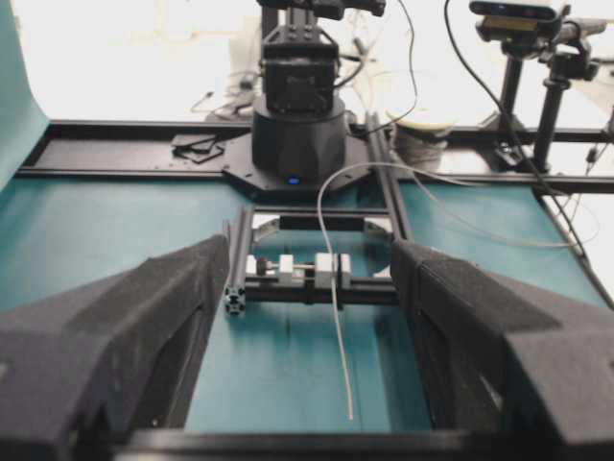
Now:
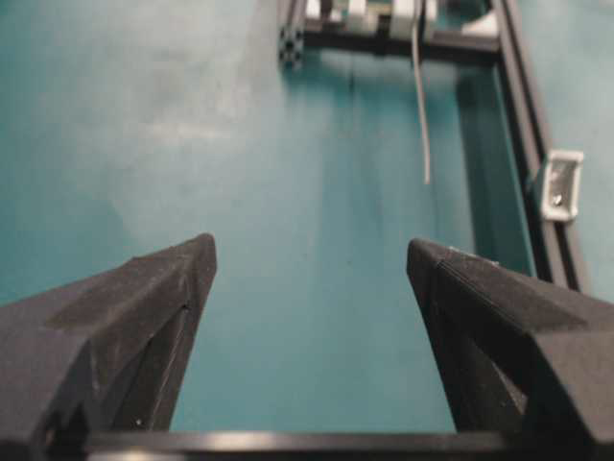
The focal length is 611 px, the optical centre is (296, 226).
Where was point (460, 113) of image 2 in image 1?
[379, 346]
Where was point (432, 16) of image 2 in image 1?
[347, 268]
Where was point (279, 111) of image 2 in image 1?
[228, 358]
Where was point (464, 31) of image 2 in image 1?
[374, 278]
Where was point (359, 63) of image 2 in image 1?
[293, 308]
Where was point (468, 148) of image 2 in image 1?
[387, 377]
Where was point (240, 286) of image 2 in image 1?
out of view
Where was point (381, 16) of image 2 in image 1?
[306, 271]
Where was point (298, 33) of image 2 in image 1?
[240, 288]
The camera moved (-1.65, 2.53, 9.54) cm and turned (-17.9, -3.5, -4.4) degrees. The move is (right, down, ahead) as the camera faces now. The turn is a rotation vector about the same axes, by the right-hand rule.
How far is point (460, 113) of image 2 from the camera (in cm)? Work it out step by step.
Same point in image 1: (379, 346)
Lens distortion: small
With the camera's turn undone = (379, 346) rotated by (17.9, 3.5, 4.4) degrees = (414, 161)
Parallax in y = 161 − 113 = 48 px
Pixels from centre = 161 − 226 = -65 px
Depth = (focal length × move down − pixels from centre × move ahead) ÷ parallax = (611 × 2.53 − (-65) × 9.54) ÷ 48 = (1545.83 − (-620.1)) ÷ 48 = 2165.93 ÷ 48 = 45.1 cm
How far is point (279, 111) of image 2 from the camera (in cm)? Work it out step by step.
Same point in image 1: (228, 358)
Lens distortion: small
With the camera's turn undone = (228, 358) rotated by (17.9, 3.5, 4.4) degrees = (264, 161)
Parallax in y = 161 − 111 = 50 px
Pixels from centre = 161 − 226 = -65 px
Depth = (focal length × move down − pixels from centre × move ahead) ÷ parallax = (611 × 2.53 − (-65) × 9.54) ÷ 50 = (1545.83 − (-620.1)) ÷ 50 = 2165.93 ÷ 50 = 43.3 cm
